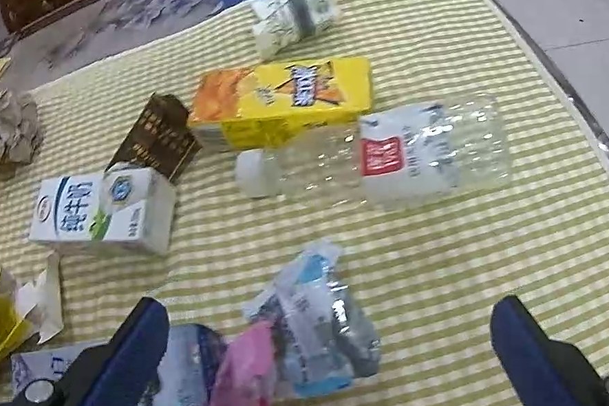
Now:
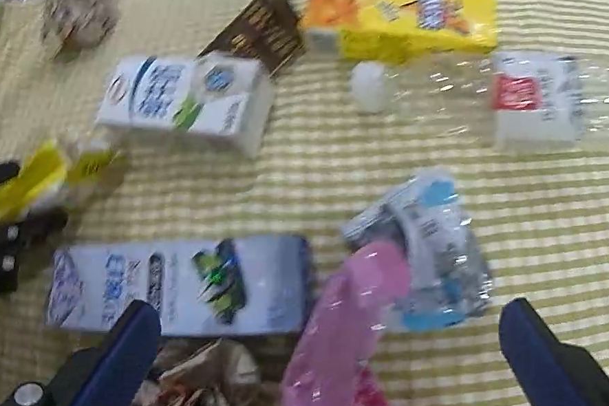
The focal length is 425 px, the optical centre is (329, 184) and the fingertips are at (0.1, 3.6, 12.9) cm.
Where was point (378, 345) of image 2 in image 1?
out of view
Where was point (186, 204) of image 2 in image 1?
[113, 304]
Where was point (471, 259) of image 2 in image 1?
[354, 324]
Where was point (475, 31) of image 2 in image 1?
[347, 99]
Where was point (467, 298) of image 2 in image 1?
[351, 362]
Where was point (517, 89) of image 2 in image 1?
[382, 151]
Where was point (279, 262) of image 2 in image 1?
[184, 350]
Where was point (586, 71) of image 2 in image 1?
[457, 114]
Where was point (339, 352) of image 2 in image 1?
out of view
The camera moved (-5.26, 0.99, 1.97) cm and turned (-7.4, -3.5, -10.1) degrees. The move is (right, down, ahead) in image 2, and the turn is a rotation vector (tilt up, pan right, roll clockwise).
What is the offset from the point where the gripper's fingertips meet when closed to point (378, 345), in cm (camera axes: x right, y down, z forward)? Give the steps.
Match in image 1: out of view, so can't triangulate
Depth by eye ≈ 20.5 cm
Right of the camera ≈ 2.5 cm
Down from the camera ≈ 8.3 cm
From the fingertips = (right, down, depth) − fingertips = (2.5, 8.3, 20.5) − (0.1, 3.6, 12.9) = (2.4, 4.7, 7.6) cm
If I closed now, would that point be between the fingertips? no
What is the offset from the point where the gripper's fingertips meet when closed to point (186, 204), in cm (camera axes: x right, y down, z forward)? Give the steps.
Match in image 1: (113, 304)
Lens distortion: too large to triangulate
Depth by eye ≈ 25.4 cm
Right of the camera ≈ -9.0 cm
Down from the camera ≈ 1.3 cm
From the fingertips = (right, down, depth) − fingertips = (-9.0, 1.3, 25.4) − (0.1, 3.6, 12.9) = (-9.1, -2.3, 12.5) cm
If I closed now, would that point be between the fingertips? no
